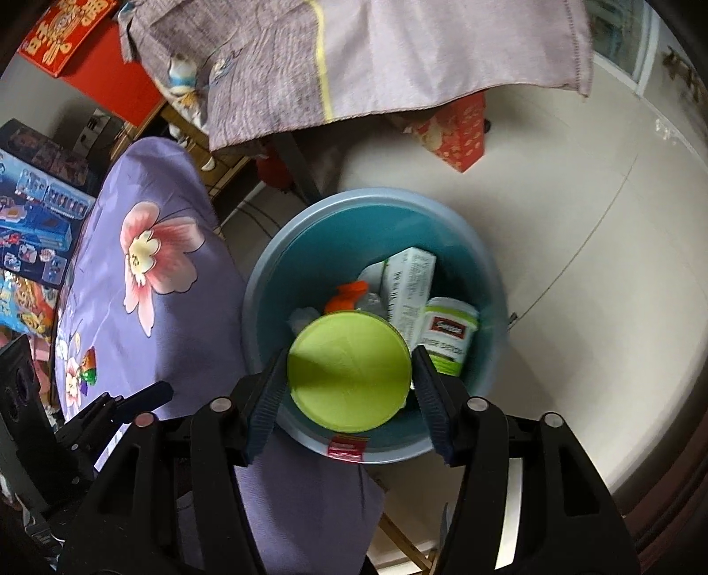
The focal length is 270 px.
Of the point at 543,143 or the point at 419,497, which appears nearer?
the point at 419,497

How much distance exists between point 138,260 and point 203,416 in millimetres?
246

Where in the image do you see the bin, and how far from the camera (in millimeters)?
(482, 266), 186 millimeters

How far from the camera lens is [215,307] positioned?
9.24 inches

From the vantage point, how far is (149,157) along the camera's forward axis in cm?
31.4

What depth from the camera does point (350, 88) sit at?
1.044 ft

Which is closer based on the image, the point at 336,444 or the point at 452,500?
the point at 336,444

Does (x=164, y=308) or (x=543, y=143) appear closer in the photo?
(x=164, y=308)

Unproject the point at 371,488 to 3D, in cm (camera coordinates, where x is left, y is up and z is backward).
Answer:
(-2.1, -20.9, -22.0)

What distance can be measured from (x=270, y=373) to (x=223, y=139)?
415 millimetres

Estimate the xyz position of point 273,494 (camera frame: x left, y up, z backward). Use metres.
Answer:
(0.057, -0.158, -0.153)

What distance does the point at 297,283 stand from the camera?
29.4 centimetres

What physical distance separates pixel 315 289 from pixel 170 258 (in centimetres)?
16.8

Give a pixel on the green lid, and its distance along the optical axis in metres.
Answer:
(348,370), 0.107 metres

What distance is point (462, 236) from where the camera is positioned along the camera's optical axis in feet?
0.649

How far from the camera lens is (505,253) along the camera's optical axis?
572mm

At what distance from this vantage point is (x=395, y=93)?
31.3 centimetres

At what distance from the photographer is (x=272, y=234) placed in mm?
835

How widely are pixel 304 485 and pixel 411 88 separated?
0.471m
